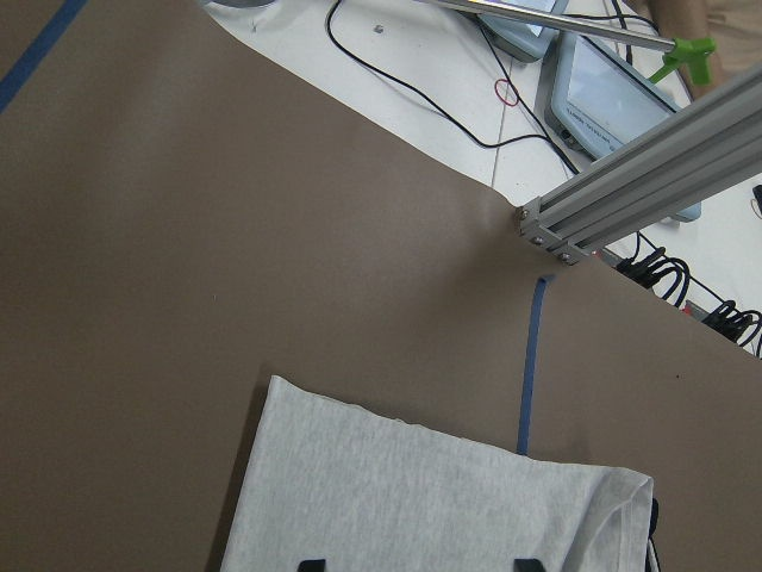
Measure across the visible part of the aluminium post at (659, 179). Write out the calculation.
True size ≈ 6.4 cm
Edge pixels: (635, 138), (678, 210)
Size in pixels = √((678 − 635)² + (210 − 138)²) = 84 px
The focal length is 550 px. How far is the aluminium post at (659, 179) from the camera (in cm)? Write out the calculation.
Distance = focal length × true size ÷ size in pixels = 550 × 6.4 ÷ 84 = 41.9 cm
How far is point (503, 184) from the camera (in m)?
0.667
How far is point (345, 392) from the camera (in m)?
0.357
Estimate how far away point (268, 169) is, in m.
0.383
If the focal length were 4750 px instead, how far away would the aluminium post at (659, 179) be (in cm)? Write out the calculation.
Distance = focal length × true size ÷ size in pixels = 4750 × 6.4 ÷ 84 = 361.9 cm
